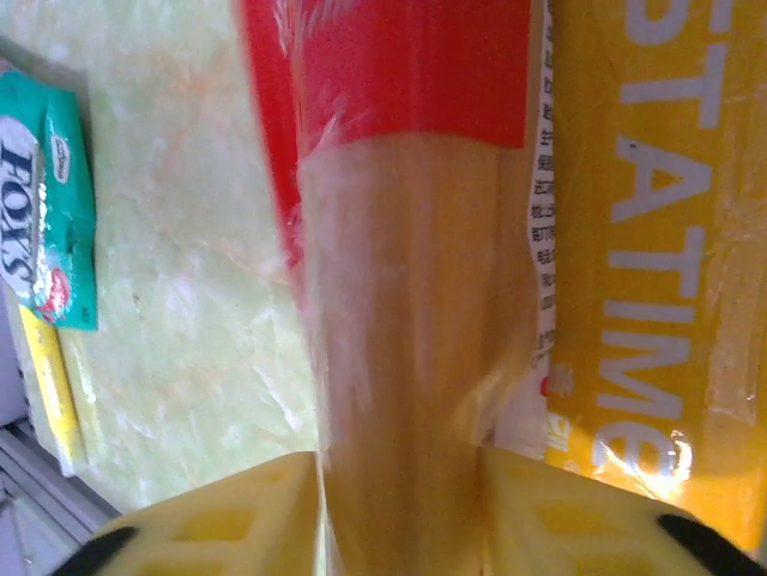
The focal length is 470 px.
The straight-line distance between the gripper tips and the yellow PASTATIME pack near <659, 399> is 5.5 centimeters.
